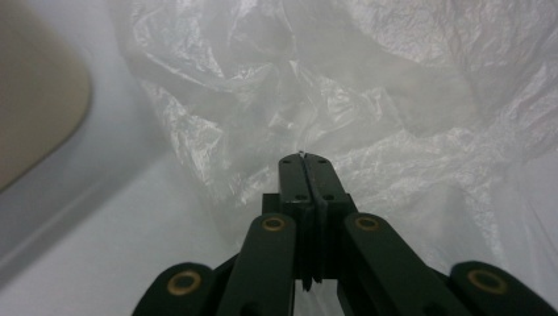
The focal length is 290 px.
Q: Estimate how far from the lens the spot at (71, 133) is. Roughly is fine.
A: 13cm
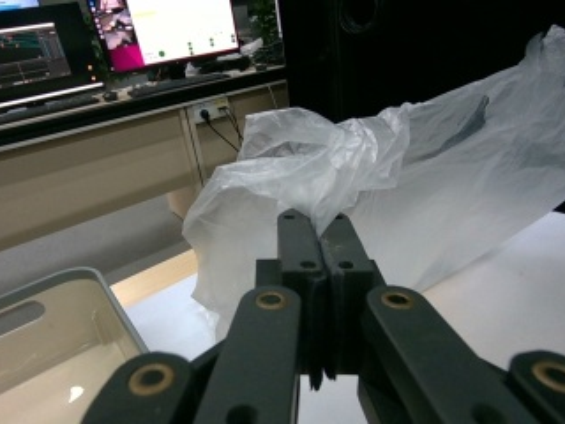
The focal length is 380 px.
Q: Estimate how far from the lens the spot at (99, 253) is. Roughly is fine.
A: 208cm
